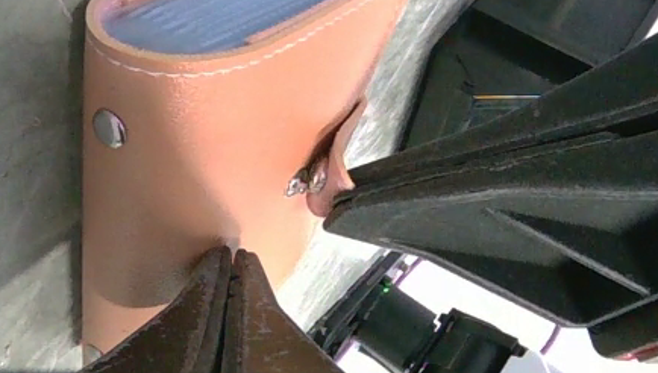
camera to the spot at pixel 76,55 longer than camera to the spot at pixel 466,358? (yes/no) no
camera to the spot at pixel 287,164 distance pls
Answer in centimetres. 14.6cm
Depth of the spot at pixel 535,232 from the viewer, in centimetres? 15.7cm
How far is it from the spot at pixel 535,232 over to the spot at pixel 639,5, in centimetres? 25.3cm
Would you say the spot at pixel 639,5 sits under 10cm away from the camera? (yes/no) no
Give me the depth of the spot at pixel 463,9. Answer in centimetres. 33.3cm
Give me the range from the camera to the spot at pixel 46,62. Answer in centimetres. 10.1cm
